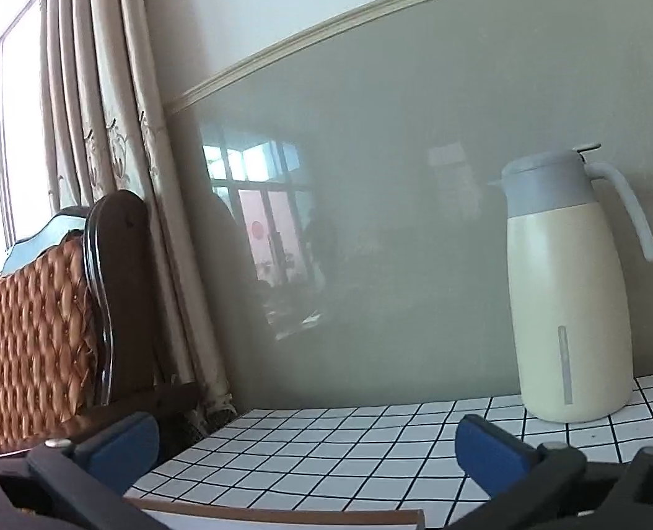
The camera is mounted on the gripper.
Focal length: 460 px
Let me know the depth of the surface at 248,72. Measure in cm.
The surface at 248,72 sits about 70.8 cm away.

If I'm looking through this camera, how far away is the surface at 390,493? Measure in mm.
Estimated at 366 mm.

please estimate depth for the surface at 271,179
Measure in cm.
About 70.1 cm from the camera.

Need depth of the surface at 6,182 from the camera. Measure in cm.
125.2 cm from the camera.

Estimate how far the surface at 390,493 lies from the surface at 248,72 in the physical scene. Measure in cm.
Just about 64.6 cm.

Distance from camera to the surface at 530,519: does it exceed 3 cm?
Yes.

